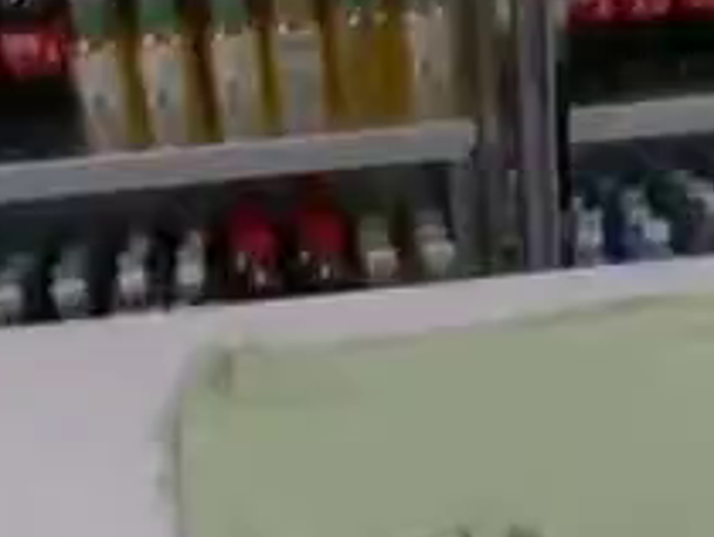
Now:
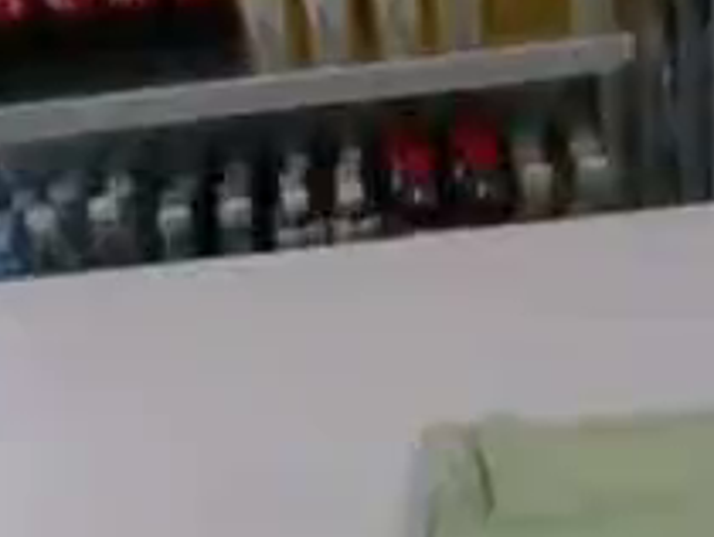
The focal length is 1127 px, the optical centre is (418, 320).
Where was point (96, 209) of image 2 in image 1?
out of view
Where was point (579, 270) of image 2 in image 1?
[376, 344]
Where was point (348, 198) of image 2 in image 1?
[189, 280]
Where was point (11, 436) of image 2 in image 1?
out of view
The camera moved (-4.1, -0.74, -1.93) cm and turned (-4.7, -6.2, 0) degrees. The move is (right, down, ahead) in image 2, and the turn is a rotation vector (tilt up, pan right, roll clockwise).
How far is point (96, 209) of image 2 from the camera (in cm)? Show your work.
Match in image 1: out of view, so can't triangulate
Depth by eye: about 132.0 cm
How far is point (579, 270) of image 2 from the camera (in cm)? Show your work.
Match in image 1: (376, 344)
Lens distortion: small
Without the rotation = (376, 344) rotated by (4.7, 6.2, 0) degrees = (498, 251)
Parallax in x = 498 - 579 = -81 px
Pixels from centre = 498 - 418 = 80 px
Depth = (focal length * move right - pixels from centre * move ahead) / parallax = (1127 * (-4.1) - 80 * (-1.93)) / (-81) = (-4620.7 - (-154.4)) / (-81) = -4466.3 / (-81) = 55.1 cm
